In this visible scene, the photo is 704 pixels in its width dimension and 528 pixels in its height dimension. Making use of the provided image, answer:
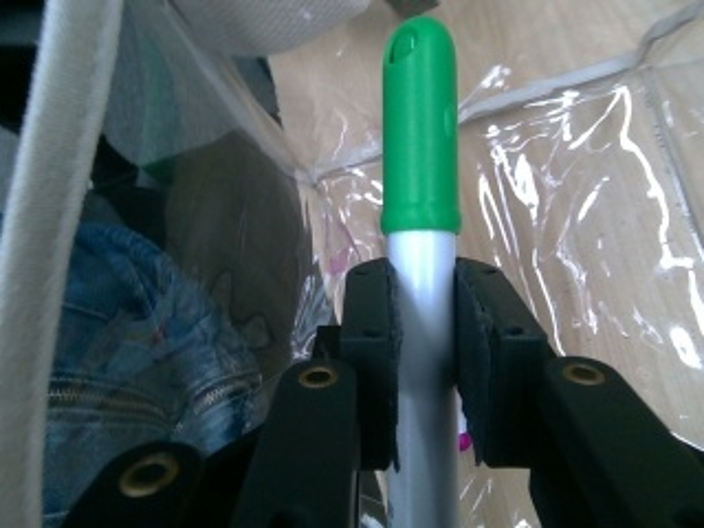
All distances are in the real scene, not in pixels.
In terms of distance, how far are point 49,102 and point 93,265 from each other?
0.29 meters

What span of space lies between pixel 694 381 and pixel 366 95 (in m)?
0.24

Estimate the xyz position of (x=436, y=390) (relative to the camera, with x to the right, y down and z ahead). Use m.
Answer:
(0.018, 0.027, 0.100)

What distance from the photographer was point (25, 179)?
7.7cm

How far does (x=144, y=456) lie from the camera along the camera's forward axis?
62mm

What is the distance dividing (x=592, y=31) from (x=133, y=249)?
0.34m

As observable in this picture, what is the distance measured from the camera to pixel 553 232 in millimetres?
255

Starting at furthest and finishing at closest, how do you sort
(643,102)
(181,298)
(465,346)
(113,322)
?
1. (181,298)
2. (113,322)
3. (643,102)
4. (465,346)

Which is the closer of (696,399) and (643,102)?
(696,399)

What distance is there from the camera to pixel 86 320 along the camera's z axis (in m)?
0.28

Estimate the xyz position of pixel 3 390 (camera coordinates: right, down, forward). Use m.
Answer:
(-0.057, 0.021, 0.081)

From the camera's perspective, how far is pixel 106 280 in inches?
12.68

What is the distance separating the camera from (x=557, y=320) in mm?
250

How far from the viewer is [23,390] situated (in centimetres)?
8.3

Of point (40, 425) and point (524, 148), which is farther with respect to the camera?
point (524, 148)

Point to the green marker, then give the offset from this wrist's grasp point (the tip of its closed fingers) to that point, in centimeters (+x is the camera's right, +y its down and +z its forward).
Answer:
(421, 122), offset (0.0, -3.8, -0.5)

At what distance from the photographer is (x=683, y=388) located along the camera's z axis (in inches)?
9.19

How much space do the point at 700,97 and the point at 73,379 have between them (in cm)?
36.1
